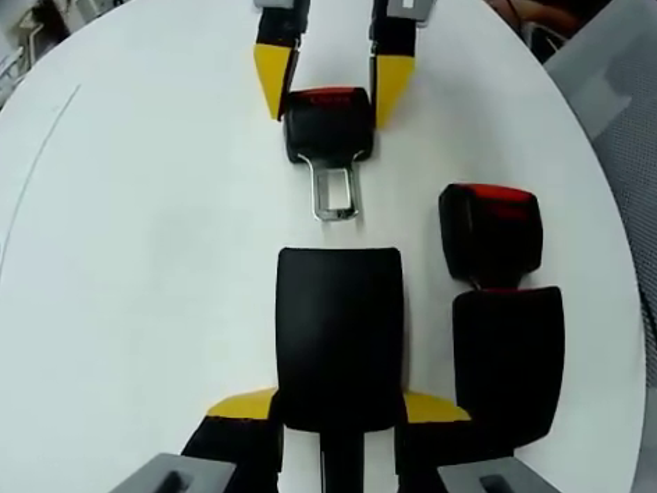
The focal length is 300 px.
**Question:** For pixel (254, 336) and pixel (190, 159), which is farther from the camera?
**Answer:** Pixel (190, 159).

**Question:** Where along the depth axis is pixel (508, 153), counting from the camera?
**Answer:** ~0.172 metres.

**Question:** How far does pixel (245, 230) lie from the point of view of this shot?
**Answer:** ~0.155 metres.

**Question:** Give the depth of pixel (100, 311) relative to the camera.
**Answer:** ~0.140 metres.

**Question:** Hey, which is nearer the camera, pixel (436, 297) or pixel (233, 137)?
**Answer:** Pixel (436, 297).

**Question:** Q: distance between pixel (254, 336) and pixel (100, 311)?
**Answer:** ~0.104 metres.

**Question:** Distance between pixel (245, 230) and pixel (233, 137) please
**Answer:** ~0.070 metres.

